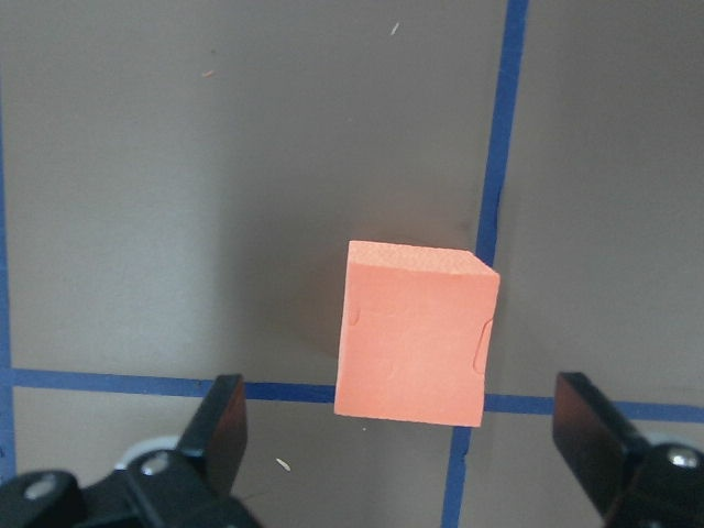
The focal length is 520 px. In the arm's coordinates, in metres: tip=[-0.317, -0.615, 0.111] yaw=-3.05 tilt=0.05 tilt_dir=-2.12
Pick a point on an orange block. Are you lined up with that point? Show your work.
Orange block: at (417, 333)
Spot straight below the gripper: (389, 344)
Offset right in the image ≈ 0.011 m
Offset up in the image ≈ 0.004 m
Image right, in the arm's axes = (cos(yaw), sin(yaw)) = (cos(-3.05), sin(-3.05)) = (-0.996, -0.091)
Image up, in the arm's axes = (-sin(yaw), cos(yaw)) = (0.091, -0.996)
Move = offset right · image right + offset up · image up = 0.011 · (-0.996, -0.091) + 0.004 · (0.091, -0.996) = (-0.011, -0.005) m
New position = tip + move = (-0.317, -0.615) + (-0.011, -0.005) = (-0.328, -0.620) m
Distance to move = √((-0.011)² + (-0.005)²) = 0.012 m
Lined up (within 0.02 m)? 0.012 < 0.02, so yes
